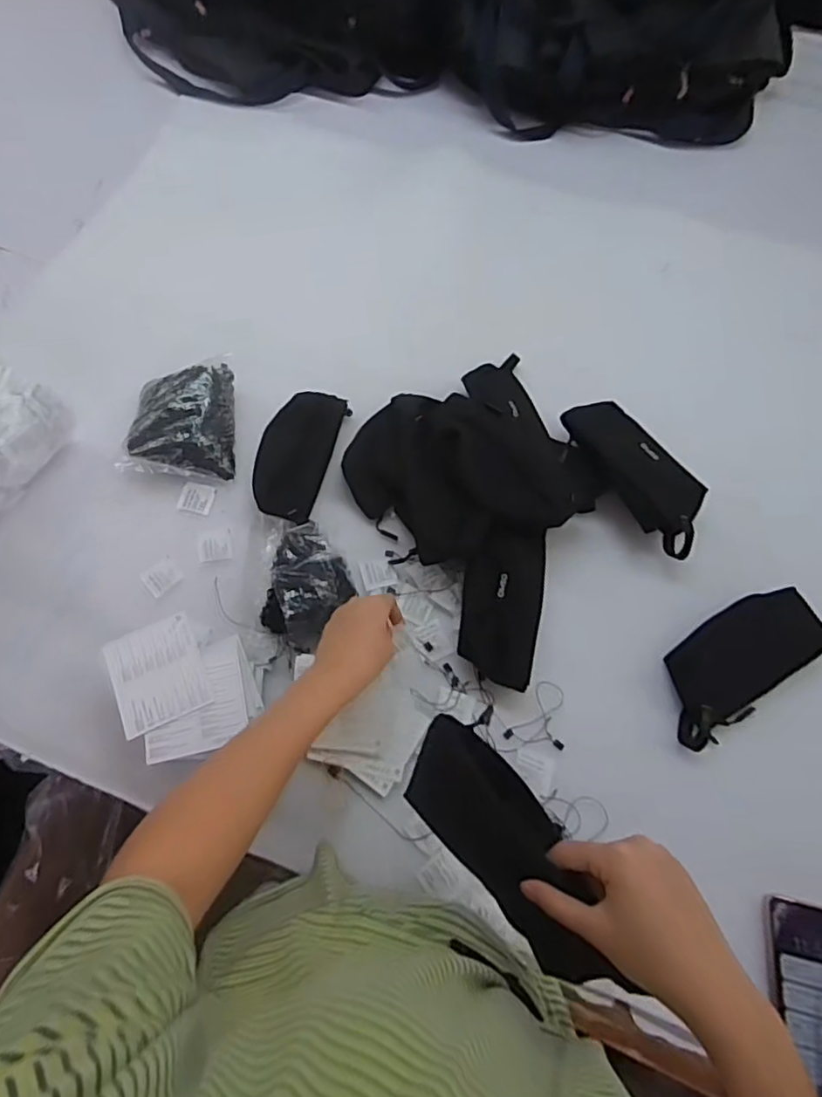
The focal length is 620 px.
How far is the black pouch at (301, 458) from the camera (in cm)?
80.1
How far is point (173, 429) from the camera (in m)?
0.79
